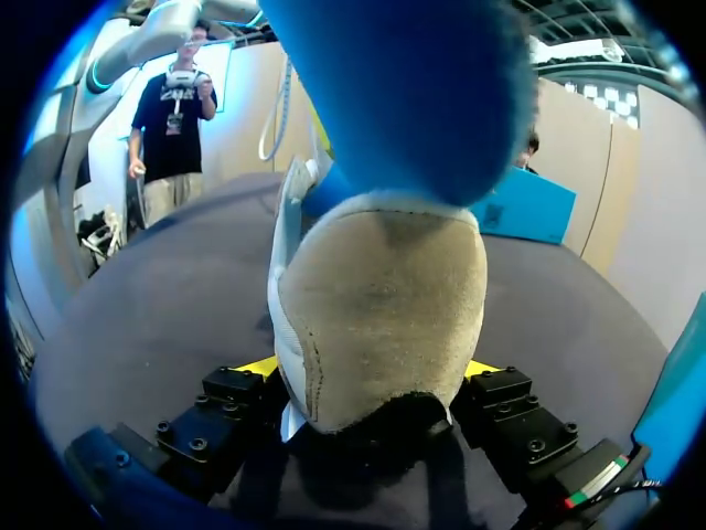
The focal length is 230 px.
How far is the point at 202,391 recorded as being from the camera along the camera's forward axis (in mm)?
105

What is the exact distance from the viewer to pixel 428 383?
66mm

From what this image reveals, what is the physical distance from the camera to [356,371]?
63 mm

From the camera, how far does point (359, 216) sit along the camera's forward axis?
55 millimetres

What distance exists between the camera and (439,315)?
62 mm

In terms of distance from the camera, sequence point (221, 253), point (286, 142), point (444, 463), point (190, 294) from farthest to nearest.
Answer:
1. point (286, 142)
2. point (221, 253)
3. point (190, 294)
4. point (444, 463)

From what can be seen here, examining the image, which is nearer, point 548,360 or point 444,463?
point 444,463

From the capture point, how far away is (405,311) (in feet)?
0.20

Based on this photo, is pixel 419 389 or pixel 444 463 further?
pixel 444 463

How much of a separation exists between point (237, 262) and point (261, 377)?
0.649ft

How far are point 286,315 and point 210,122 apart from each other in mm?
2214

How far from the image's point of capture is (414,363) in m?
0.06

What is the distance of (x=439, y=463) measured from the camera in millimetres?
89

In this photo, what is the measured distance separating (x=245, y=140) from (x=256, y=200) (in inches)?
66.45

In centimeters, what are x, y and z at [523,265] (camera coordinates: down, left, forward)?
(-0.9, -24.2, 30.5)

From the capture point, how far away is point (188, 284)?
7.52 inches

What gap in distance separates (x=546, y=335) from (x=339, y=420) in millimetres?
220

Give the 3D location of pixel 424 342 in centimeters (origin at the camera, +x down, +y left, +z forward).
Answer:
(2.0, -1.6, 6.3)

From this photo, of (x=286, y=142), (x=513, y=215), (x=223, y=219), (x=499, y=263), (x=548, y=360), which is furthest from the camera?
(x=286, y=142)

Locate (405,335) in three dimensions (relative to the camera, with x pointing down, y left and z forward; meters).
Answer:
(0.017, -0.010, 0.062)

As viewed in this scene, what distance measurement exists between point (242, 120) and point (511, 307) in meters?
2.18

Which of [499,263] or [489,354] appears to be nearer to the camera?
[489,354]

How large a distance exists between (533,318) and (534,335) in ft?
0.09
